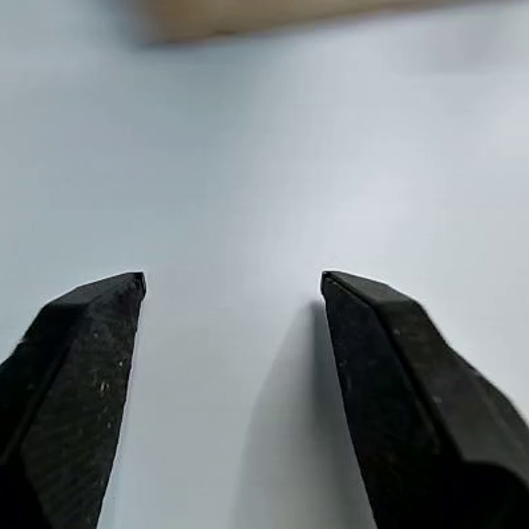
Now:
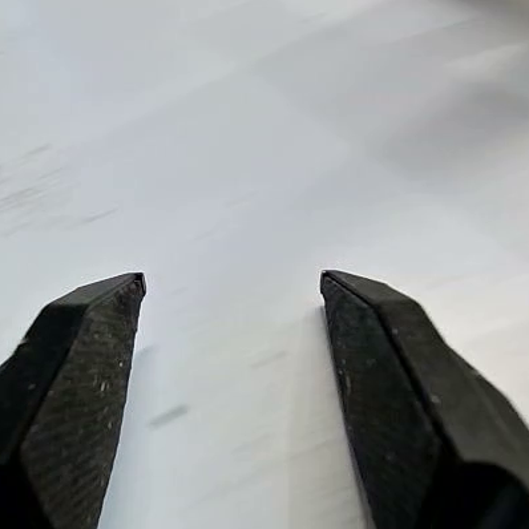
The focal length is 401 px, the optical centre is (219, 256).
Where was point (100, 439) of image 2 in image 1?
on the gripper
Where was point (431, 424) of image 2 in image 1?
on the gripper
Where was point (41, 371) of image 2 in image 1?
on the gripper
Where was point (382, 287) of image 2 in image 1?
on the gripper
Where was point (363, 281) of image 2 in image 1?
on the gripper
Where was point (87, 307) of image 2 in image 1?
on the gripper
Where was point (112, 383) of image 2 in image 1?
on the gripper
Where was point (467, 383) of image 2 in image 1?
on the gripper
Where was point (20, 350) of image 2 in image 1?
on the gripper
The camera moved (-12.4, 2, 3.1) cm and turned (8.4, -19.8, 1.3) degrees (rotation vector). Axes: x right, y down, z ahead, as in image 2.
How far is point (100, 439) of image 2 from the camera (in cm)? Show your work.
Same point in image 1: it moves with the camera, so can't triangulate
Depth ≈ 7.4 cm
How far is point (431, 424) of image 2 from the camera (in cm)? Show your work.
Same point in image 1: it moves with the camera, so can't triangulate
Depth ≈ 5.5 cm
